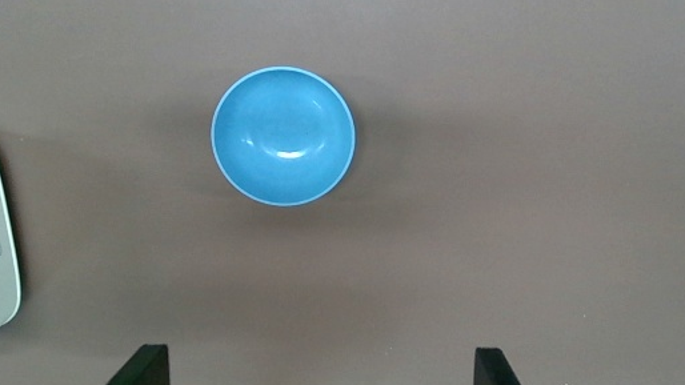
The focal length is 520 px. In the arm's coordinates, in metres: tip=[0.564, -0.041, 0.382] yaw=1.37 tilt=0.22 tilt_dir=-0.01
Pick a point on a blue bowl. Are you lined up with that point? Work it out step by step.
Blue bowl: pixel (283, 131)
Spot straight below the gripper: (330, 116)
Offset right in the picture ≈ -0.049 m
Offset up in the picture ≈ -0.016 m
Picture right, in the arm's axes = (cos(yaw), sin(yaw)) = (cos(1.37), sin(1.37)) = (0.199, 0.980)
Picture up, in the arm's axes = (-sin(yaw), cos(yaw)) = (-0.980, 0.199)
Move = offset right * picture right + offset up * picture up = -0.049 * (0.199, 0.980) + (-0.016) * (-0.980, 0.199) = (0.006, -0.051) m
Target = tip + move = (0.564, -0.041) + (0.006, -0.051) = (0.570, -0.092) m
Length of the move = sqrt(0.006^2 + (-0.051)^2) = 0.051 m
Lined up (within 0.02 m)? 0.051 >= 0.02, so no
